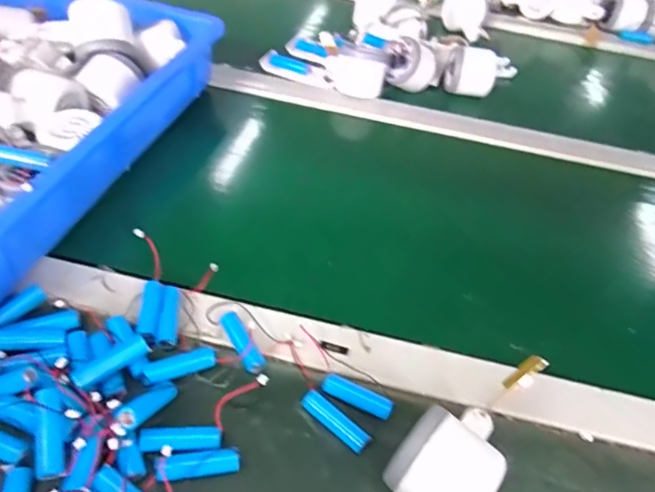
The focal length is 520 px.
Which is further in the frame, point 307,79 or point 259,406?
point 307,79

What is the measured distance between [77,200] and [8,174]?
53 millimetres

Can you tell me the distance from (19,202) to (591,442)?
44.2 cm

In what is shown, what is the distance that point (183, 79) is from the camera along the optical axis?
0.517 meters

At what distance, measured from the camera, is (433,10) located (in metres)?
0.826

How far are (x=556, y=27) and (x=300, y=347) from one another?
723 mm

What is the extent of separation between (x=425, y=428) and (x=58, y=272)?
0.315 m

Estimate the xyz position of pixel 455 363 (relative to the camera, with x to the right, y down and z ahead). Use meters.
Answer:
(0.100, 0.092, 0.405)

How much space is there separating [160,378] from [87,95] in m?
0.293

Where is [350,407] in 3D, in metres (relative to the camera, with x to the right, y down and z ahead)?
(0.016, 0.115, 0.366)

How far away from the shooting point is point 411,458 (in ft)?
1.001

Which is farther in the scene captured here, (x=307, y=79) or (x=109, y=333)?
(x=307, y=79)

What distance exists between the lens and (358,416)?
0.364 m

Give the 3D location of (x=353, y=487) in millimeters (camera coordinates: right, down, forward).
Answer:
(17, 158, 337)

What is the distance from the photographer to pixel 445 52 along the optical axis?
706mm

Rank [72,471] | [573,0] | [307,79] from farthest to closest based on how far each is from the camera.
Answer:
[573,0] > [307,79] > [72,471]

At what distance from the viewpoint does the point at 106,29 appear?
51.1cm

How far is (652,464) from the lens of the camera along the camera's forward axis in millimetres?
365

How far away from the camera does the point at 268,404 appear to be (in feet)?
1.207

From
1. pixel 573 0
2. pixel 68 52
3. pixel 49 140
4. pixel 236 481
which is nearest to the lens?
pixel 236 481

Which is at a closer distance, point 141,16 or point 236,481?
point 236,481

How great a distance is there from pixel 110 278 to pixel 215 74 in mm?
310

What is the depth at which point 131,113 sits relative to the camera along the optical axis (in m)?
0.448
